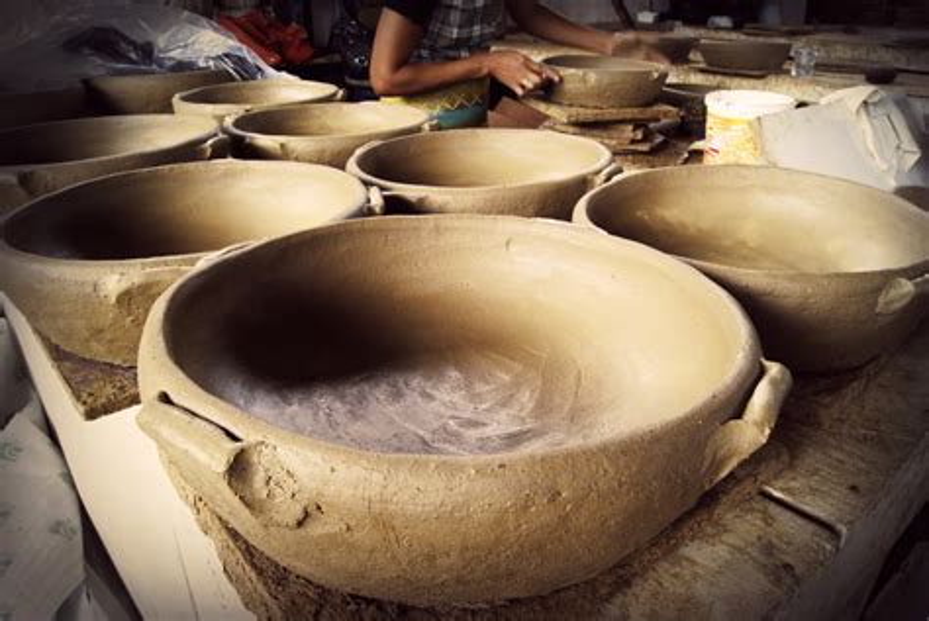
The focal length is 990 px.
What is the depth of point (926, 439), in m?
0.69
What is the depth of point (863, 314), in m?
0.66
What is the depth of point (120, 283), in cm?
68.1
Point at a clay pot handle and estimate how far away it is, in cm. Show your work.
Pixel: (747, 426)
Endpoints: (704, 486), (786, 369)
Apparent size = √((786 − 704)² + (486 − 369)²) = 143 px
Real size ≈ 7.7 cm
Depth = focal length × real size ÷ apparent size = 990 × 7.7 ÷ 143 = 53.3 cm
